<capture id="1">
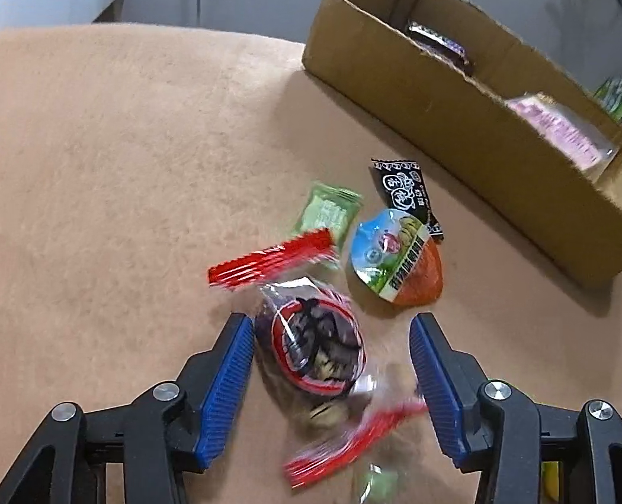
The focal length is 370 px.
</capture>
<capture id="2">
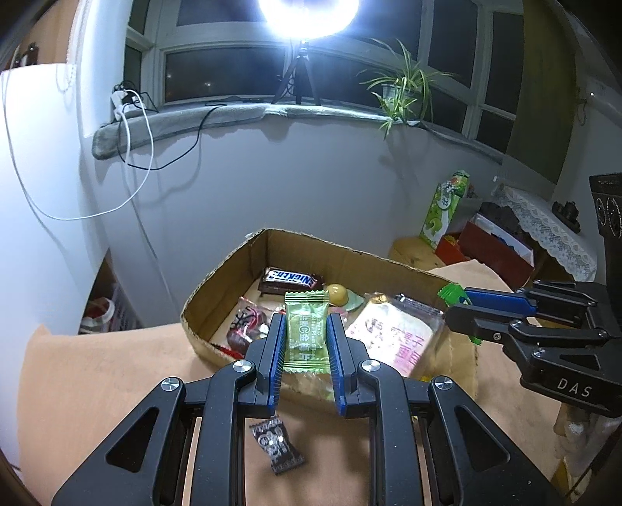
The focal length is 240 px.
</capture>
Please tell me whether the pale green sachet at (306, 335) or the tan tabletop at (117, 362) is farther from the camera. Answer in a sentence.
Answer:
Comparing the tan tabletop at (117, 362) and the pale green sachet at (306, 335), the more distant object is the tan tabletop.
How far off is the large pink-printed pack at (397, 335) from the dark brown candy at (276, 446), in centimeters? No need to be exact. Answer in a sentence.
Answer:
Going straight from the dark brown candy at (276, 446) to the large pink-printed pack at (397, 335) covers 15cm.
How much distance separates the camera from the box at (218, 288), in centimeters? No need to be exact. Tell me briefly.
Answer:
The box at (218, 288) is at a depth of 23cm.
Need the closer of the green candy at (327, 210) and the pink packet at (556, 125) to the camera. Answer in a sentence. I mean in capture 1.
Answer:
Of the green candy at (327, 210) and the pink packet at (556, 125), the lower depth value goes to the green candy.
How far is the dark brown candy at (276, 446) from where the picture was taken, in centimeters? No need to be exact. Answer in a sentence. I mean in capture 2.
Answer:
From where the picture was taken, the dark brown candy at (276, 446) is about 15cm away.
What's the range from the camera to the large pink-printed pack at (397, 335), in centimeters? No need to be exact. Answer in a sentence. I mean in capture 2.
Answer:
Looking through the camera, the large pink-printed pack at (397, 335) is about 20cm away.
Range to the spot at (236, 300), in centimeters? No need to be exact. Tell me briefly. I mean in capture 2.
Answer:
The depth of the spot at (236, 300) is 27cm.
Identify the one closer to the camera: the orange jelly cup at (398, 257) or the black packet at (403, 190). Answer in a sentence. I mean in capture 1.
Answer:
Of the two, the orange jelly cup at (398, 257) and the black packet at (403, 190), the one nearest the camera is the orange jelly cup.
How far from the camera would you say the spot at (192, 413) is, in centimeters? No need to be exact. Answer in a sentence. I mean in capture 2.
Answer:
From where the picture was taken, the spot at (192, 413) is about 6cm away.
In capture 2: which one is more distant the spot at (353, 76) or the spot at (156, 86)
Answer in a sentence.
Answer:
Comparing the spot at (156, 86) and the spot at (353, 76), the more distant object is the spot at (353, 76).
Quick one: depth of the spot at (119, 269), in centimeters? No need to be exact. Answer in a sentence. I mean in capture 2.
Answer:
The distance from the camera to the spot at (119, 269) is 56cm.
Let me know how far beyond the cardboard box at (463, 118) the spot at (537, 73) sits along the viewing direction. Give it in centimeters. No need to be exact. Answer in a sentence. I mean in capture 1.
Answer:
The range offset of the spot at (537, 73) beyond the cardboard box at (463, 118) is 8cm.
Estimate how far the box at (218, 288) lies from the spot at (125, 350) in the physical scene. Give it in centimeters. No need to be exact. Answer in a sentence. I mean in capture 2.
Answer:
In the real scene, the spot at (125, 350) and the box at (218, 288) are separated by 14cm, point to point.
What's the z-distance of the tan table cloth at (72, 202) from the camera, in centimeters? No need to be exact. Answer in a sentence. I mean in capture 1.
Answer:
The range from the camera to the tan table cloth at (72, 202) is 14cm.
